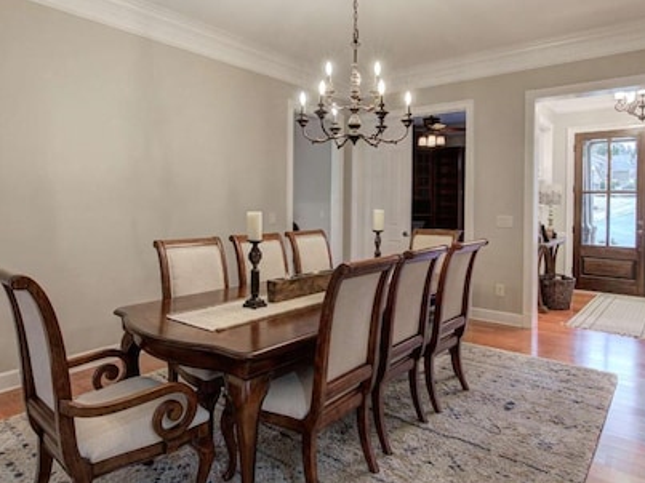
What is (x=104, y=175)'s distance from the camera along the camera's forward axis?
3379mm

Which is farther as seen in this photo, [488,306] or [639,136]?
[639,136]

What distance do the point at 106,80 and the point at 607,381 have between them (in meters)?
4.23

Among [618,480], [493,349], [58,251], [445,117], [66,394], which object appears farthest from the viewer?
[445,117]

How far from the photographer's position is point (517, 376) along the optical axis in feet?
10.7

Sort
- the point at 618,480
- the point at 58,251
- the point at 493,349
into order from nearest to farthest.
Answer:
the point at 618,480 → the point at 58,251 → the point at 493,349

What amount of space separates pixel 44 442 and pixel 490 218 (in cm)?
416

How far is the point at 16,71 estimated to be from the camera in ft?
9.48

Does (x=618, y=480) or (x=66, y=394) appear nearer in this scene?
(x=66, y=394)

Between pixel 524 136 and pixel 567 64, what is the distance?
0.75 metres

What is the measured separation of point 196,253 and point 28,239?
46.4 inches

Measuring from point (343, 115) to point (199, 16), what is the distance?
2.42m

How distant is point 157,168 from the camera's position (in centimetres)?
371

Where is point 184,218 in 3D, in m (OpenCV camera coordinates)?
(-1.20, -0.22, 3.95)

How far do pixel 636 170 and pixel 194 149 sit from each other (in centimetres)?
567

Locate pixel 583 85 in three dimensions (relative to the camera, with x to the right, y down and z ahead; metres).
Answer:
(2.40, -1.44, 3.97)

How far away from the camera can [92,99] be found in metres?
3.26

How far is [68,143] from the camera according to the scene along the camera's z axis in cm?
316

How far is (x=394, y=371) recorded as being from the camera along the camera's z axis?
2403 mm

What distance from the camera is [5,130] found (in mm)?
2867

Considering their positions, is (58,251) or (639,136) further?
(639,136)

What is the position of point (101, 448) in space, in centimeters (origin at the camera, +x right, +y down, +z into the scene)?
(-73, 68, 156)

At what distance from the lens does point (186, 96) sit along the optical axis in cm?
385
